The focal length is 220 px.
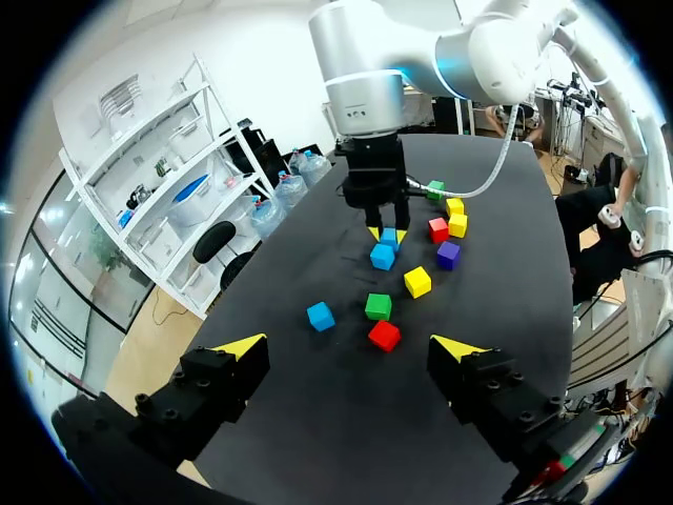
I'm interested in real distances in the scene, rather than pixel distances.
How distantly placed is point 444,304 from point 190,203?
1.534 m

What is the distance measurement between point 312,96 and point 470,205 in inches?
118.17

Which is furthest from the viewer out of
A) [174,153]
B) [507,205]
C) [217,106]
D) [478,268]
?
[217,106]

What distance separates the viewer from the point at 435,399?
0.717ft

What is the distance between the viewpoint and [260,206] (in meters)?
1.552

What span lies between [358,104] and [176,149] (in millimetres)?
1496

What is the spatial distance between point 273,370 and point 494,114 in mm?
2565

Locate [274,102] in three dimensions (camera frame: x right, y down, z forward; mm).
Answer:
(-844, -1824, 2043)

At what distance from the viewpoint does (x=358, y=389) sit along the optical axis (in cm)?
25.9

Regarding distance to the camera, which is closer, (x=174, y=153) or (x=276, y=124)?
(x=174, y=153)

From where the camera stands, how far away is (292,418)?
25.0 cm

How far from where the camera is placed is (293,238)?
1.719 ft

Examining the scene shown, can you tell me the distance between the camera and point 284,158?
2096mm

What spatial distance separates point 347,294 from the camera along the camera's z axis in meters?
0.372

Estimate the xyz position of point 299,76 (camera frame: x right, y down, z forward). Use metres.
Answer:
(-0.625, -2.380, 2.139)

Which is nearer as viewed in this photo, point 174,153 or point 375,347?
point 375,347

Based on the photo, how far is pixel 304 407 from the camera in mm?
259

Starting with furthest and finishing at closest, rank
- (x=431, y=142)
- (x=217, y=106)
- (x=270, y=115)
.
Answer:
(x=270, y=115) > (x=217, y=106) > (x=431, y=142)

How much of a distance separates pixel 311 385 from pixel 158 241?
1415 millimetres

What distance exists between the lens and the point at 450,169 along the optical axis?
0.524 metres

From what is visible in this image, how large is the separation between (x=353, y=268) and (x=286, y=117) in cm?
264.1

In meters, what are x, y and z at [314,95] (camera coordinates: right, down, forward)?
(-0.439, -2.243, 2.442)

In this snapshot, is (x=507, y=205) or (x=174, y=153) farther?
(x=174, y=153)
